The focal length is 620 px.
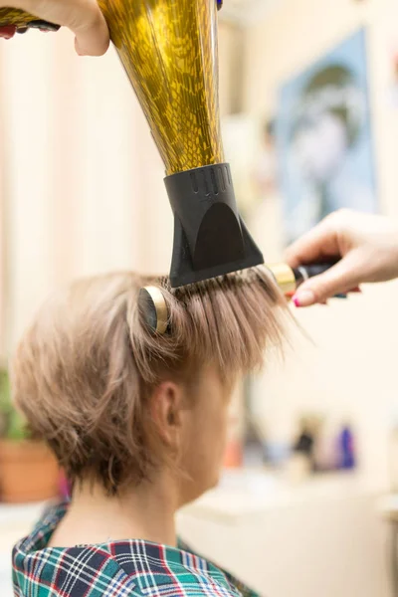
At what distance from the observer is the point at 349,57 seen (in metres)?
1.83

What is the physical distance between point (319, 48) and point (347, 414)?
116cm

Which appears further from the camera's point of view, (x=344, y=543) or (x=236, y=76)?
(x=236, y=76)

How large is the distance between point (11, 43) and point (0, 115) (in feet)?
0.71

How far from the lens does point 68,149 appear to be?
6.26 ft

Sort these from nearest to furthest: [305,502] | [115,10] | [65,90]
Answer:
[115,10] → [305,502] → [65,90]

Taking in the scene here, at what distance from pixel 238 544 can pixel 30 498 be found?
60cm

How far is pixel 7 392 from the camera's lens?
1782mm

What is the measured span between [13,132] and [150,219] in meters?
0.53

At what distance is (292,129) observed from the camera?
2.08 metres

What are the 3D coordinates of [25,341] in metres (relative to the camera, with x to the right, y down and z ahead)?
(-0.24, 0.06, 0.85)

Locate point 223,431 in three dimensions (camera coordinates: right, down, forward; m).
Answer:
(0.03, 0.19, 0.86)

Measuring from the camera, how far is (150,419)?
795 mm

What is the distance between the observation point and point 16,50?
1792mm

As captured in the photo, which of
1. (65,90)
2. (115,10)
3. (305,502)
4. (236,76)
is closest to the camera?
(115,10)

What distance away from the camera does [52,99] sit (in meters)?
1.86

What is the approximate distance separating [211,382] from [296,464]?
1135mm

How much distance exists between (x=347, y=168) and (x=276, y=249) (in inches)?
18.3

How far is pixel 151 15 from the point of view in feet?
1.70

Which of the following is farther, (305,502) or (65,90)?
(65,90)

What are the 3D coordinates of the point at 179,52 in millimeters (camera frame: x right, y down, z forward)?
(-17, -211, 530)

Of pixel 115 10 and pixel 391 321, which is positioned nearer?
pixel 115 10

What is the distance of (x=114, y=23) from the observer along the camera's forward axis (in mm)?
541
